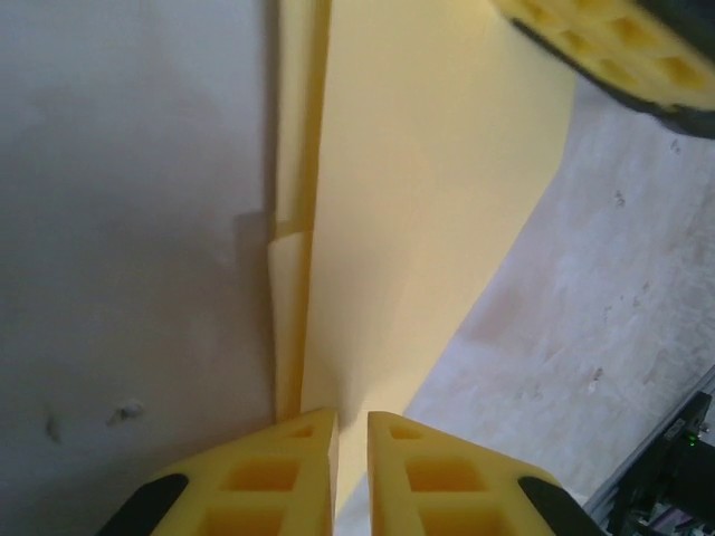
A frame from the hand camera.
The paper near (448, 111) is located 2.8 inches from the end effector's fingertips.
